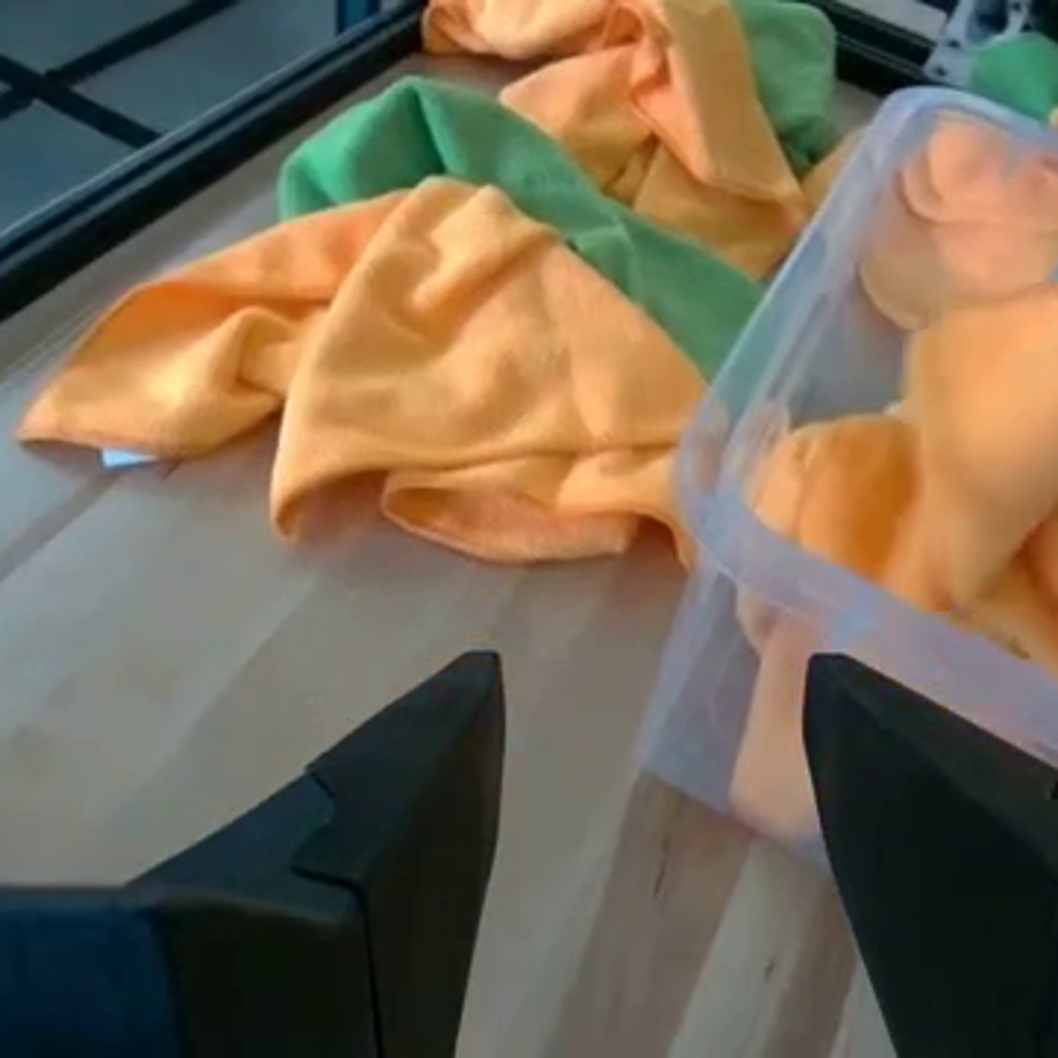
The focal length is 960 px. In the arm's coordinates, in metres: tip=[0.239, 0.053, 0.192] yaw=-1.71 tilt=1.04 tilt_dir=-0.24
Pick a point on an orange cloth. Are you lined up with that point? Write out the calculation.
Orange cloth: pixel (407, 324)
Going straight down, the gripper lands: below the picture
Offset right in the picture ≈ -0.056 m
Offset up in the picture ≈ 0.264 m
Picture right, in the arm's axes = (cos(yaw), sin(yaw)) = (cos(-1.71), sin(-1.71)) = (-0.139, -0.990)
Picture up, in the arm's axes = (-sin(yaw), cos(yaw)) = (0.990, -0.139)
Move = offset right × picture right + offset up × picture up = -0.056 × (-0.139, -0.990) + 0.264 × (0.990, -0.139) = (0.269, 0.019) m
Target = tip + move = (0.239, 0.053) + (0.269, 0.019) = (0.508, 0.072) m
Length of the move = √(0.269² + 0.019²) = 0.270 m
Lined up (within 0.02 m)? 0.270 ≥ 0.02, so no
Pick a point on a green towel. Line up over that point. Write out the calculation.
Green towel: pixel (433, 130)
Going straight down, the gripper lands: below the picture
Offset right in the picture ≈ -0.057 m
Offset up in the picture ≈ 0.373 m
Picture right, in the arm's axes = (cos(yaw), sin(yaw)) = (cos(-1.71), sin(-1.71)) = (-0.139, -0.990)
Picture up, in the arm's axes = (-sin(yaw), cos(yaw)) = (0.990, -0.139)
Move = offset right × picture right + offset up × picture up = -0.057 × (-0.139, -0.990) + 0.373 × (0.990, -0.139) = (0.377, 0.005) m
Target = tip + move = (0.239, 0.053) + (0.377, 0.005) = (0.616, 0.058) m
Length of the move = √(0.377² + 0.005²) = 0.377 m
Lined up before the move (within 0.02 m)? 0.377 ≥ 0.02, so no
